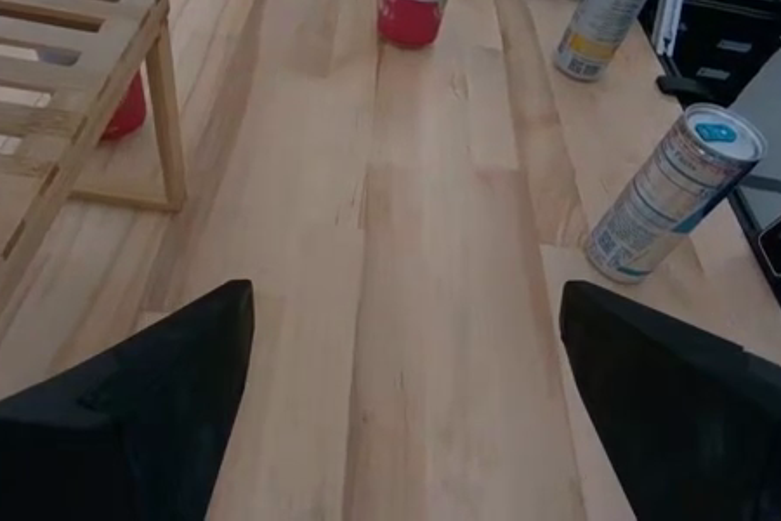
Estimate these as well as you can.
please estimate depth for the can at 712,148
13.2 inches.
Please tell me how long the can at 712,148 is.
5.6 inches.
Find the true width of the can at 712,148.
2.0 inches.
